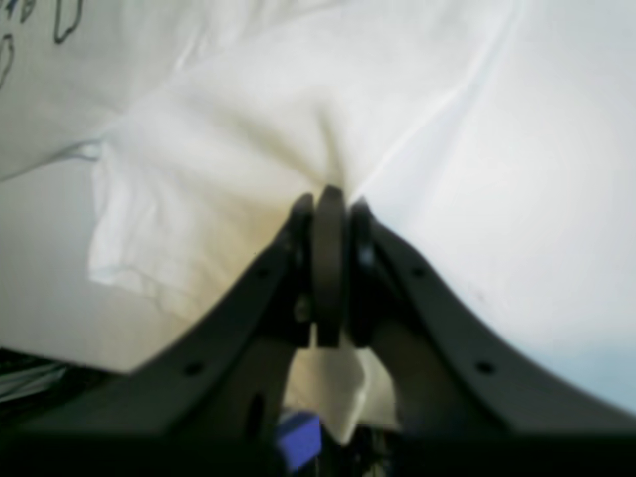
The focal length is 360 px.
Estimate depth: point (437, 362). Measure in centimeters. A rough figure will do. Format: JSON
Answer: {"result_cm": 6}
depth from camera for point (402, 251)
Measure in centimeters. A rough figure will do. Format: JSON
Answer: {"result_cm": 9}
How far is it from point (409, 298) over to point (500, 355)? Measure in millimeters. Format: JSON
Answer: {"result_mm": 21}
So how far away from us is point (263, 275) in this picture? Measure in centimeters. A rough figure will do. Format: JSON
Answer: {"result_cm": 9}
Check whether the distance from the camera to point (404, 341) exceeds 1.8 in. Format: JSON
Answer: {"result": true}
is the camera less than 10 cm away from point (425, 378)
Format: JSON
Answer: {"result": true}
